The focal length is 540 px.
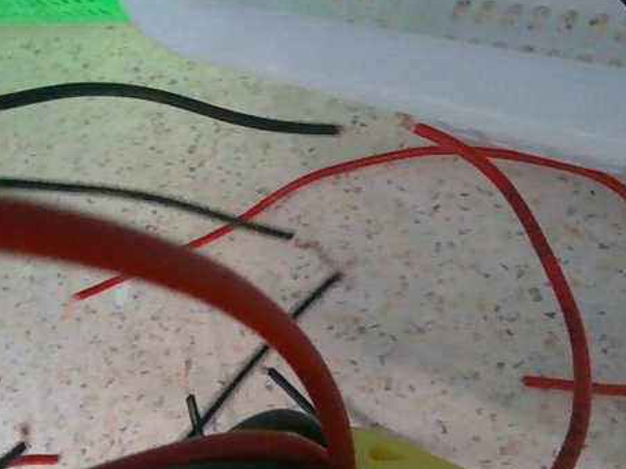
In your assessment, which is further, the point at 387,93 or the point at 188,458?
the point at 387,93

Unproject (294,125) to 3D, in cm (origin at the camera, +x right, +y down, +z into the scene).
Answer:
(-0.7, -4.4, 22.2)

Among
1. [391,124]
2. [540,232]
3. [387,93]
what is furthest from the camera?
[391,124]

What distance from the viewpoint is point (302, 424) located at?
7.9 cm

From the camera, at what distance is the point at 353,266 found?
195 mm

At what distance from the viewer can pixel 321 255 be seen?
201 mm

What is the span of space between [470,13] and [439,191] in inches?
2.65

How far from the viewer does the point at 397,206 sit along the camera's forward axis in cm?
19.5

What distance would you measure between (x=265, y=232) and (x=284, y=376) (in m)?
0.056

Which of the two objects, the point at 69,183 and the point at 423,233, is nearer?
the point at 423,233

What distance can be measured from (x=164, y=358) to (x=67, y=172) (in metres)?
0.112

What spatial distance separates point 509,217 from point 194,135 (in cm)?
13.9

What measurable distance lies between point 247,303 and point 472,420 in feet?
0.435

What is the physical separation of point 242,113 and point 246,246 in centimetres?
6.0

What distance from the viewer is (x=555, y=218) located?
173mm

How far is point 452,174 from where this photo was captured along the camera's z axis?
0.624ft

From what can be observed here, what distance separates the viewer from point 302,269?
7.96 inches

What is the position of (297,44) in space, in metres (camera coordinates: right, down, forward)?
(-0.003, -0.034, 0.099)

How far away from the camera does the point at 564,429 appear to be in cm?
15.5

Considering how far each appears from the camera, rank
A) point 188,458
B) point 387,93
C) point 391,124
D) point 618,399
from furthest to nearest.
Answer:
point 391,124, point 618,399, point 387,93, point 188,458

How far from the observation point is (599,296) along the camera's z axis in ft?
0.529

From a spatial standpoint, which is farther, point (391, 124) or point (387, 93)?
point (391, 124)

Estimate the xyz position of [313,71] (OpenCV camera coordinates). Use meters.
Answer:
(0.000, -0.029, 0.097)
